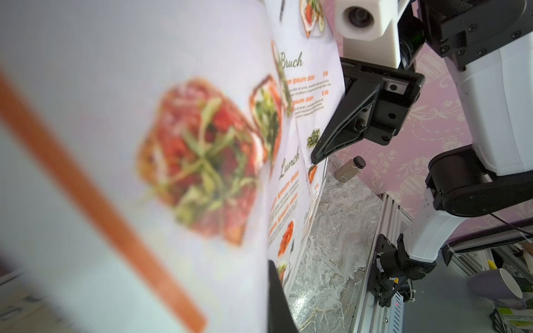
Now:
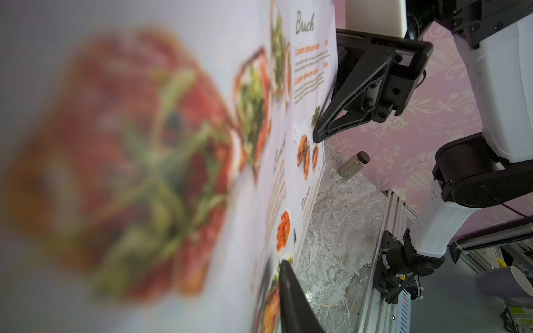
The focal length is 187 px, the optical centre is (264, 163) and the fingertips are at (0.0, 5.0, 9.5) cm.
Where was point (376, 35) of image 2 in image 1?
[371, 65]
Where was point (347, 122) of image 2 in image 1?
[342, 142]
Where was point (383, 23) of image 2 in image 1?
[378, 54]
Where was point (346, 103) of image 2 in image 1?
[340, 127]
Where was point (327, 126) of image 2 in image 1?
[324, 148]
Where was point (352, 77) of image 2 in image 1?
[345, 103]
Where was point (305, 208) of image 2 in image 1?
[306, 222]
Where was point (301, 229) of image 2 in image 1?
[299, 241]
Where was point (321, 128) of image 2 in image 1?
[319, 151]
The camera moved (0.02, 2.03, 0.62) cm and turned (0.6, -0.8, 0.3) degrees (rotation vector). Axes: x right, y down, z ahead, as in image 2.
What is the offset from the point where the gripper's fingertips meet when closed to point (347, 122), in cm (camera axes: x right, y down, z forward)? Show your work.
In image 1: (342, 142)
Lens distortion: small
Without the rotation = (342, 142) rotated by (-0.6, 0.8, -0.3) degrees = (345, 143)
Parallax in y = 143 - 122 = 21 px
Pixels from centre = 143 - 163 = -20 px
Depth = (focal length * move down - pixels from centre * move ahead) / parallax = (187 * 2.03 - (-20) * 0.62) / 21 = (379.61 - (-12.4)) / 21 = 392.01 / 21 = 18.7 cm
Right of the camera: about 8.3 cm
Down from the camera: about -3.9 cm
Offset = (right, down, depth) - fingertips = (8.3, -3.9, 18.7) - (0.0, 5.0, 9.5) = (8.3, -8.9, 9.2) cm
Would closing now pinch that exact spot? no
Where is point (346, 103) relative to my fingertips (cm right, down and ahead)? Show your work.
In image 1: (340, 127)
Lens distortion: small
Without the rotation = (340, 127) rotated by (-0.6, 0.8, -0.3) degrees = (343, 128)
Parallax in y = 128 - 103 = 25 px
Pixels from centre = 128 - 163 = -35 px
Depth = (focal length * move down - pixels from centre * move ahead) / parallax = (187 * 2.03 - (-35) * 0.62) / 25 = (379.61 - (-21.7)) / 25 = 401.31 / 25 = 16.1 cm
Right of the camera: about 7.1 cm
Down from the camera: about -4.9 cm
Offset = (right, down, depth) - fingertips = (7.1, -4.9, 16.1) - (0.0, 5.0, 9.5) = (7.1, -9.9, 6.6) cm
Would closing now pinch that exact spot? no
